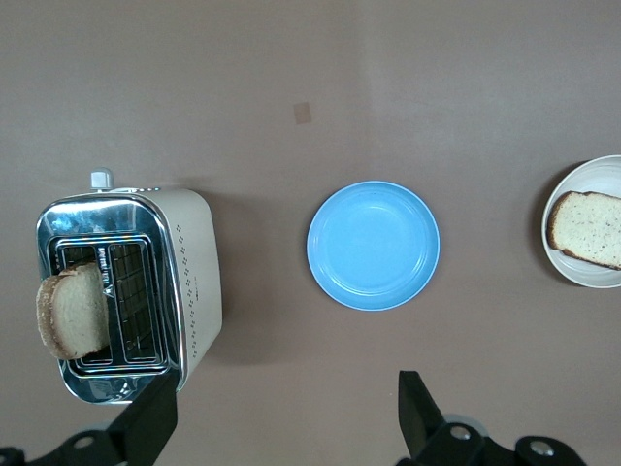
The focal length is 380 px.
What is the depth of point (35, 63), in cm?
55.6
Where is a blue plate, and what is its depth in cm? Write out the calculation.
Location: (374, 237)
Opposite edges: (307, 245), (439, 245)
Apparent span = 439 - 307 = 132 px
Physical span ~ 19.9 cm
Distance = focal length * physical span / apparent span = 380 * 19.9 / 132 = 57.3 cm
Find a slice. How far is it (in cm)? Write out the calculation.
Location: (72, 310)
Opposite edges: (64, 270), (80, 357)
Apparent span = sqrt((80 - 64)**2 + (357 - 270)**2) = 88 px
Physical span ~ 9.7 cm
Distance = focal length * physical span / apparent span = 380 * 9.7 / 88 = 41.9 cm
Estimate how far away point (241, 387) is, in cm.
63.3
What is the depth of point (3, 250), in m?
0.601
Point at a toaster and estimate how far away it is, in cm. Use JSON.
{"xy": [149, 237], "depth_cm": 40.7}
